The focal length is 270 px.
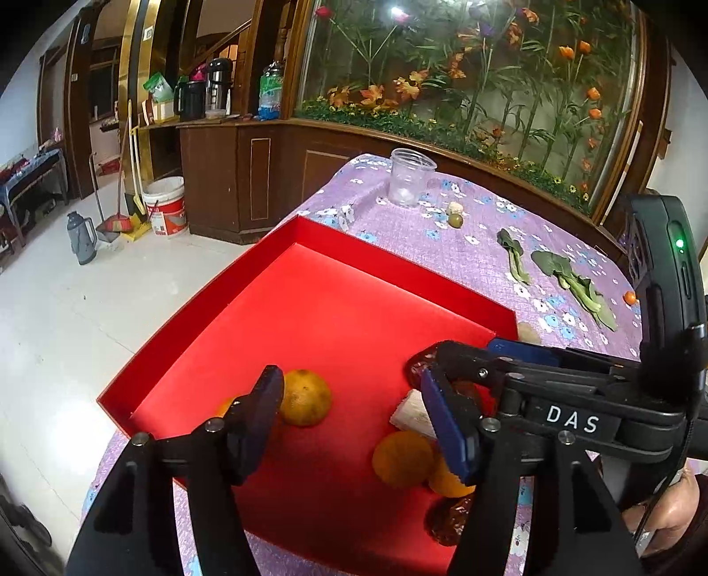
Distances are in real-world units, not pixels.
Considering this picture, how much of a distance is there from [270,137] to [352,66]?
55.6 centimetres

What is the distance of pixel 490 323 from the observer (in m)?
0.244

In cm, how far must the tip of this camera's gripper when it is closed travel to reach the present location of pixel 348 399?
5.2

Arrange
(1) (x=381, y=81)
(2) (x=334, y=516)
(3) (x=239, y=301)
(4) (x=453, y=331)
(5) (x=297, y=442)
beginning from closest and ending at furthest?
(2) (x=334, y=516) → (5) (x=297, y=442) → (3) (x=239, y=301) → (4) (x=453, y=331) → (1) (x=381, y=81)

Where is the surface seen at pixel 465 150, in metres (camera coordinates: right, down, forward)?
(0.554, -0.727, 1.117)

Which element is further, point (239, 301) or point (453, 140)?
point (453, 140)

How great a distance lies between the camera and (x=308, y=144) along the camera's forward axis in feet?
3.956

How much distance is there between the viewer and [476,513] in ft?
0.137

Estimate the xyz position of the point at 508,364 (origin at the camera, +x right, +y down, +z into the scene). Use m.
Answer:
(0.072, 0.030, 0.109)

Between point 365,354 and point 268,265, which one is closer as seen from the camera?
point 365,354

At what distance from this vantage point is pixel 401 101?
102.9 cm

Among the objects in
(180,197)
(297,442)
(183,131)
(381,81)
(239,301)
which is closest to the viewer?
(297,442)

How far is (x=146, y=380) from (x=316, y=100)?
4.759 feet

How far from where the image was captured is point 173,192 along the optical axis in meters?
1.314

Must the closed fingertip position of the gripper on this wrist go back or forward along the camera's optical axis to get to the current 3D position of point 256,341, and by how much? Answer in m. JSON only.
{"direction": "forward", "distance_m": 0.055}

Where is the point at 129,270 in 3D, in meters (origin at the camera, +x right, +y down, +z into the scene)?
(-1.331, -0.168, 1.211)

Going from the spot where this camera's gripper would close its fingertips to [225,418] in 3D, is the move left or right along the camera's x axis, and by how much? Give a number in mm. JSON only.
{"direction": "left", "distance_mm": 44}

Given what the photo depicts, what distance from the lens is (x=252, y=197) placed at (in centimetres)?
136.7

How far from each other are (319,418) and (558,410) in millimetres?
121

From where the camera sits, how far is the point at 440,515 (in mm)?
113

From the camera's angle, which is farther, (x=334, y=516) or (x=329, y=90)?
(x=329, y=90)

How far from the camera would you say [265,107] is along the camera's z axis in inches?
42.16

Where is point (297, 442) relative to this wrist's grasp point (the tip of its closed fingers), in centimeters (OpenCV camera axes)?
(-3.3, 5.0, 1.2)

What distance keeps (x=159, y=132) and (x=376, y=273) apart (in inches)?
77.11

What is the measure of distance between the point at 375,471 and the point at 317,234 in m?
0.212

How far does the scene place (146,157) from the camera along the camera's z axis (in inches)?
49.61

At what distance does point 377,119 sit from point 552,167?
970mm
